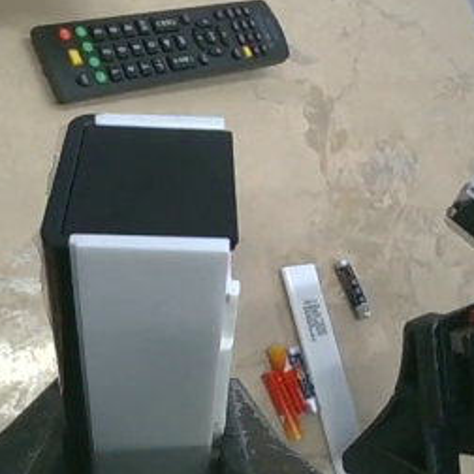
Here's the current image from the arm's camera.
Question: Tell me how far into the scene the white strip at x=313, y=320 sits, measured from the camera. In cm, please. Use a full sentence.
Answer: The z-distance from the camera to the white strip at x=313, y=320 is 47.3 cm.

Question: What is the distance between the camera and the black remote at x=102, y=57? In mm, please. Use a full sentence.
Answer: The black remote at x=102, y=57 lies at roughly 427 mm from the camera.

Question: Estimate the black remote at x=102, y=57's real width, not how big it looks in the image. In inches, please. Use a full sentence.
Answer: Measured across, the black remote at x=102, y=57 comes to 1.8 in.

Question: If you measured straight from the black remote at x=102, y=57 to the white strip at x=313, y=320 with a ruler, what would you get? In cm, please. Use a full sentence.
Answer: The segment joining the black remote at x=102, y=57 and the white strip at x=313, y=320 has a length of 20.9 cm.

